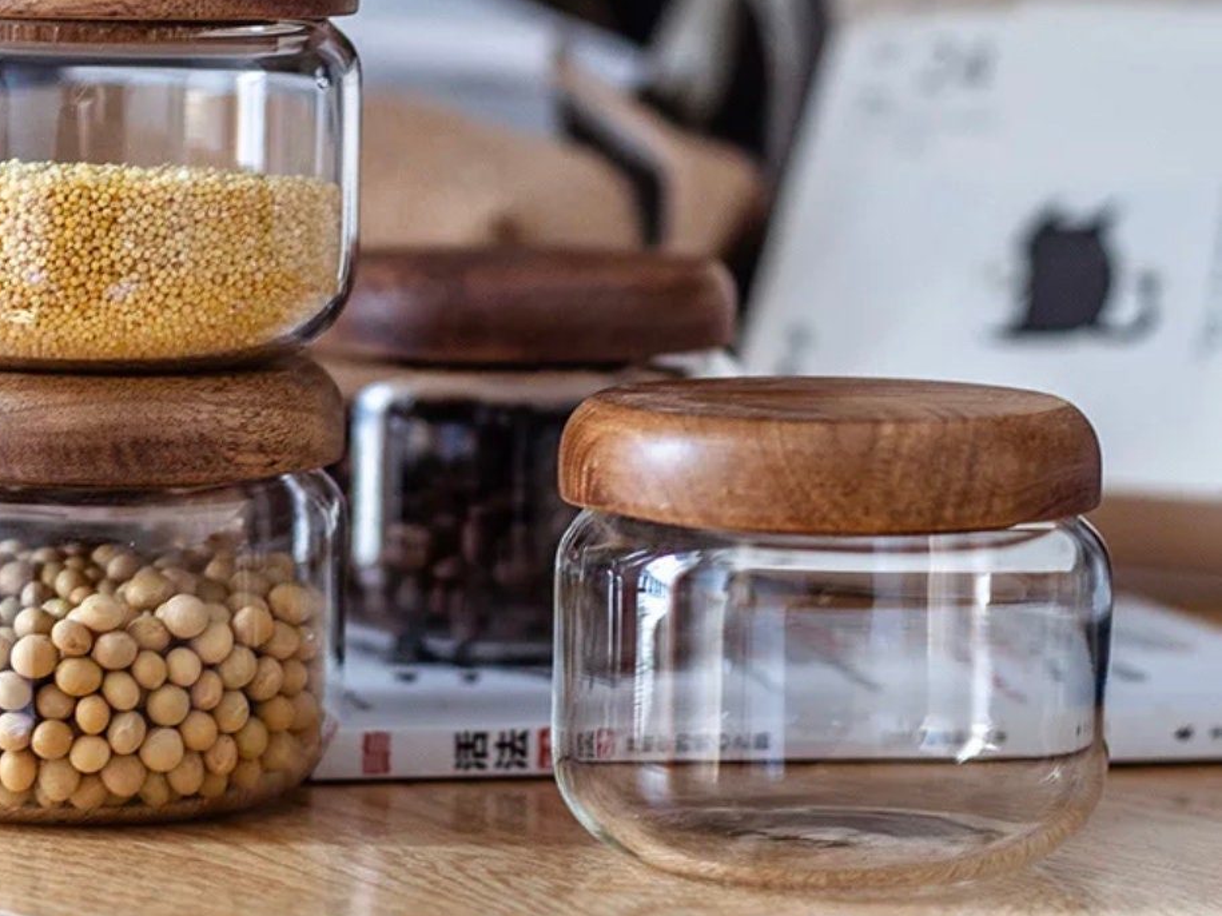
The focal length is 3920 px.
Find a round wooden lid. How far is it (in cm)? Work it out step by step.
Pixel: (832, 454)
Edge pixels: (560, 449), (1099, 458)
Size in pixels = √((1099 - 560)² + (458 - 449)²) = 539 px
Actual size ≈ 9.3 cm
Depth = focal length · actual size / size in pixels = 3920 · 9.3 / 539 = 67.6 cm
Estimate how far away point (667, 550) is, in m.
0.707
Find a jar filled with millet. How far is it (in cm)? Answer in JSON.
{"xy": [91, 132], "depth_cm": 72.5}
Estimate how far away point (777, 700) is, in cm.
73.5
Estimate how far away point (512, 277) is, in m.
0.833
